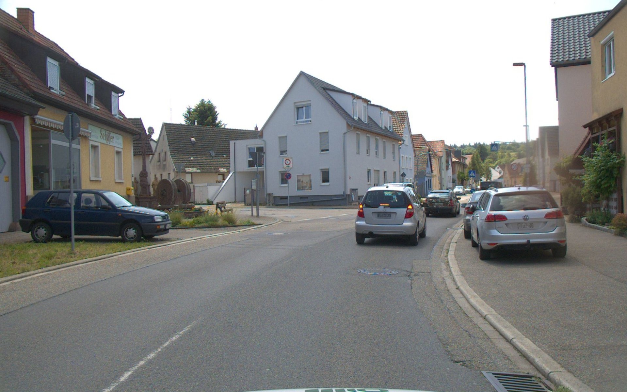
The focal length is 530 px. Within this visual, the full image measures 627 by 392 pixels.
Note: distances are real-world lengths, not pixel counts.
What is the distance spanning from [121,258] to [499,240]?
793 cm

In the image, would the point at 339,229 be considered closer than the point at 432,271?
No

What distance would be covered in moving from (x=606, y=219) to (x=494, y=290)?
38.1 ft

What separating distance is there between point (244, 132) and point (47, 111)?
5187 cm

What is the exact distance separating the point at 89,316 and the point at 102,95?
82.9 ft

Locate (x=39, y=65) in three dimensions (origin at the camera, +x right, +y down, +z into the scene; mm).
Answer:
(-11358, -4952, 21460)

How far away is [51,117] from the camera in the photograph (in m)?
21.6

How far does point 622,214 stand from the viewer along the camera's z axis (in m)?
14.5

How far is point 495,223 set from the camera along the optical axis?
1055 cm

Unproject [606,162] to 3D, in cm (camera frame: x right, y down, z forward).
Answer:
(941, -93, 1722)

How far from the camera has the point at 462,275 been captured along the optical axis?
9.47 m

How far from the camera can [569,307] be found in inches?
262

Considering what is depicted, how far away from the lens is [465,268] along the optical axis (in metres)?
10.3

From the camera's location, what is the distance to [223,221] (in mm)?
20739

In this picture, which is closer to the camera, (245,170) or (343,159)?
(343,159)

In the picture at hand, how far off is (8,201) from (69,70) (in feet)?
29.9

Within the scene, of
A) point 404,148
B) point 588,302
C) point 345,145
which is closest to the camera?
point 588,302

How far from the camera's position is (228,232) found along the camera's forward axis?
722 inches

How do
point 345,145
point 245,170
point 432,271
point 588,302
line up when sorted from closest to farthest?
point 588,302 → point 432,271 → point 345,145 → point 245,170

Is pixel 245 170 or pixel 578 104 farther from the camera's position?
pixel 245 170

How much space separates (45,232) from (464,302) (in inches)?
471

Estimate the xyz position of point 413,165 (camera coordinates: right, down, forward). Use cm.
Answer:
(1201, -326, 6653)

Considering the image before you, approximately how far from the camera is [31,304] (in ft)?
22.9
